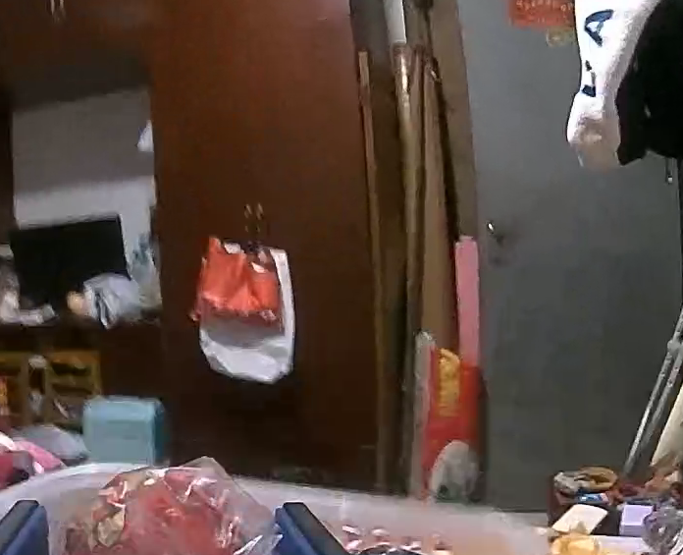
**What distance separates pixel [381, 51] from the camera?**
It's 99.2 in away.

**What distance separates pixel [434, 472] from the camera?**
It's 95.5 in away.

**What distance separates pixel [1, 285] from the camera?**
It's 114.4 in away.

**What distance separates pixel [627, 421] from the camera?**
It's 94.0 in away.

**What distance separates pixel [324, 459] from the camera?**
It's 93.1 in away.

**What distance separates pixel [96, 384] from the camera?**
It's 101.7 in away.

